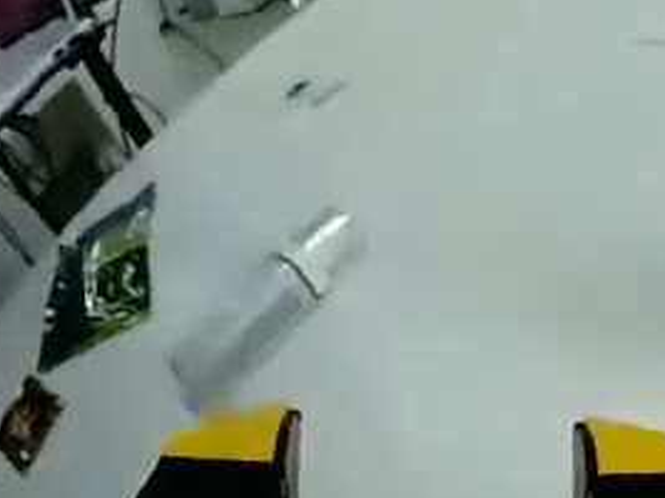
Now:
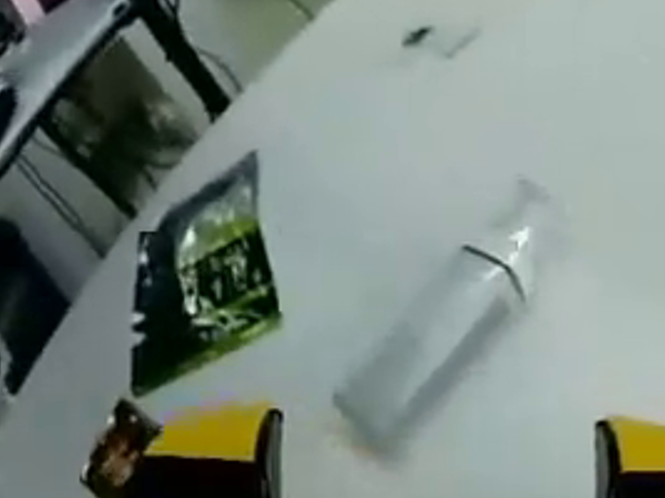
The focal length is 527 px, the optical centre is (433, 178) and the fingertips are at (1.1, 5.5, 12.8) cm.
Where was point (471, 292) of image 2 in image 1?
[267, 285]
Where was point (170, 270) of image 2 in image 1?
[78, 275]
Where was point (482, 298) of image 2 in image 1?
[275, 290]
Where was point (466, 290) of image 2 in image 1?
[264, 283]
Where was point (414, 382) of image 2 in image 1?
[218, 350]
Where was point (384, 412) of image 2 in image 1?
[199, 375]
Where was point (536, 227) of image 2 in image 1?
[329, 239]
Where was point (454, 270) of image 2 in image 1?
[262, 271]
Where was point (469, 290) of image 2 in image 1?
[266, 283]
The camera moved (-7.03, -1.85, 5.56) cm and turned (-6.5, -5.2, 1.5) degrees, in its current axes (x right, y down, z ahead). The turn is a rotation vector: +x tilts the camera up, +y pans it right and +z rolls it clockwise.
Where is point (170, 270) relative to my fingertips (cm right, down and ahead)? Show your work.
Match in image 1: (78, 275)
Lens distortion: too large to triangulate
Estimated depth: about 31.8 cm
Right of the camera: about -17.6 cm
Down from the camera: about 6.1 cm
From the fingertips = (right, down, depth) - fingertips = (-17.6, 6.1, 31.8) - (1.1, 5.5, 12.8) = (-18.7, 0.6, 19.0) cm
If I closed now, would that point be between the fingertips? no
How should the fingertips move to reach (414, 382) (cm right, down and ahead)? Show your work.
Match in image 1: (218, 350)
Lens distortion: too large to triangulate
Estimated depth: about 18.0 cm
Right of the camera: about -0.7 cm
Down from the camera: about 7.3 cm
From the fingertips = (right, down, depth) - fingertips = (-0.7, 7.3, 18.0) - (1.1, 5.5, 12.8) = (-1.8, 1.8, 5.2) cm
If I closed now, would that point be between the fingertips? no
